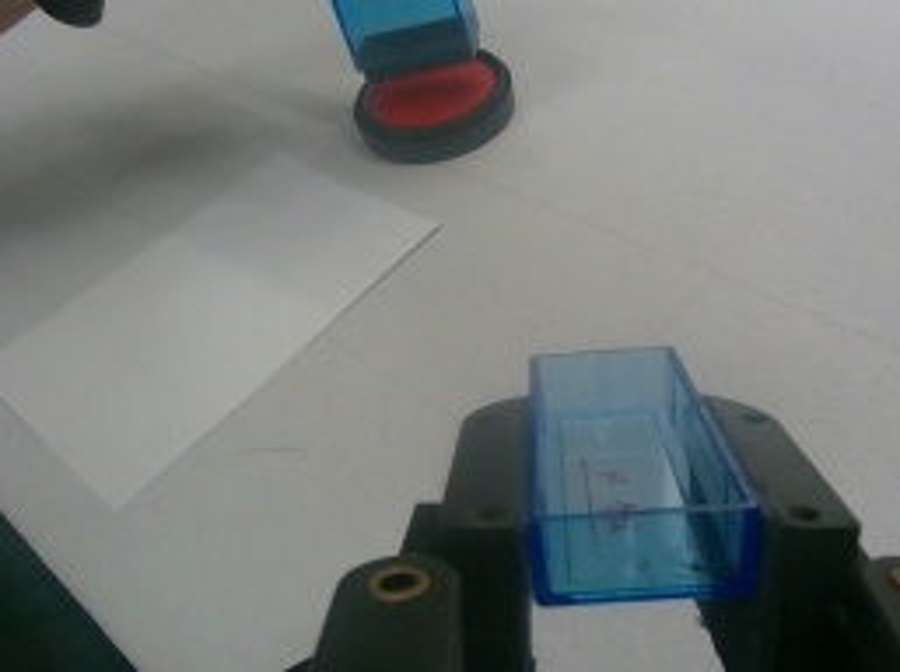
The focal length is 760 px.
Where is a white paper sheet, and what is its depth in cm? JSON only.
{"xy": [131, 372], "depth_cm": 26.6}
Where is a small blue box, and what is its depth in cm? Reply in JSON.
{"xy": [646, 523], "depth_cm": 7.9}
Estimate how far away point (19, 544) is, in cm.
23.3
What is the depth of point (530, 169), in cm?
29.9
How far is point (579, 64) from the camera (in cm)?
33.9
